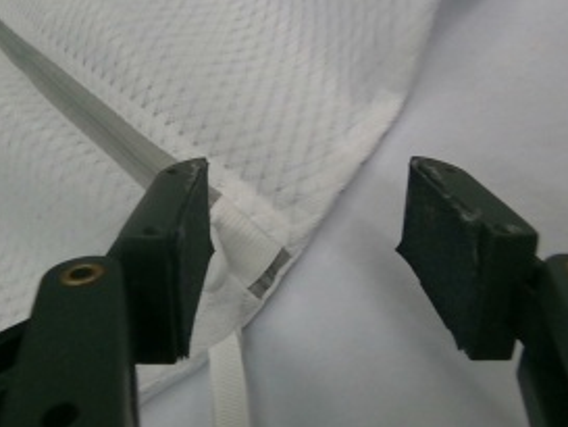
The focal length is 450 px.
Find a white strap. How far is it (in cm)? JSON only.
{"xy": [227, 388], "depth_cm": 13.4}
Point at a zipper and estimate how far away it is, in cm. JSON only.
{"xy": [69, 107], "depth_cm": 21.0}
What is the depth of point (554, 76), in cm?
14.1
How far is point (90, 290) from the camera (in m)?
0.065
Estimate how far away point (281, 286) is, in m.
0.143
